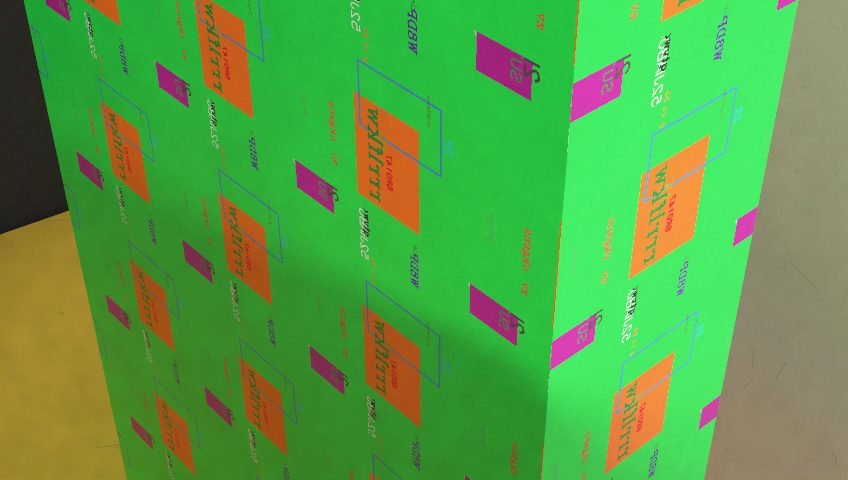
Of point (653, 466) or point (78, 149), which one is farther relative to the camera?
point (78, 149)

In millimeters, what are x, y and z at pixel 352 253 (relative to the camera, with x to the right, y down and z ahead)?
(-14, 3, 265)

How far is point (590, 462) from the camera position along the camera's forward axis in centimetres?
25.8

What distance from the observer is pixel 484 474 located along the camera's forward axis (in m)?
0.263

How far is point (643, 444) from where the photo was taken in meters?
0.271

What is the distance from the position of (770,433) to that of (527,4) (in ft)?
1.514

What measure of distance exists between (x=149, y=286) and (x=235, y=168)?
0.084 metres

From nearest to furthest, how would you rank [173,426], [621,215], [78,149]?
[621,215]
[78,149]
[173,426]

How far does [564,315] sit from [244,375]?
0.440 ft

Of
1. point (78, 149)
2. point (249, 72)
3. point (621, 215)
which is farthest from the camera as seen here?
point (78, 149)

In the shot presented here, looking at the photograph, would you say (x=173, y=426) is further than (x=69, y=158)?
Yes

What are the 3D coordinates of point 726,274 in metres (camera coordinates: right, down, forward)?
(0.059, 0.007, 0.259)

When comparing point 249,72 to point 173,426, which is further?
point 173,426

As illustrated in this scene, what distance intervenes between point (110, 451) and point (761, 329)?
0.288 m

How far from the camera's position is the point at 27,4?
0.340 metres

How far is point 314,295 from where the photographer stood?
0.286 metres

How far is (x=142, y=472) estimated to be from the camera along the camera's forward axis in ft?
1.444

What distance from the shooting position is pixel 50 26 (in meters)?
0.335

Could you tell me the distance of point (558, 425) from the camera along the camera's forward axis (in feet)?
0.791

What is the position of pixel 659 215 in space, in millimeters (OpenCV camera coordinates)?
(41, -4, 229)

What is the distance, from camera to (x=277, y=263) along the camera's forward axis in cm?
29.3

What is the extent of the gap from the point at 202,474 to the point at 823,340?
0.288 meters

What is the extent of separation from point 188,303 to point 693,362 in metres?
0.139
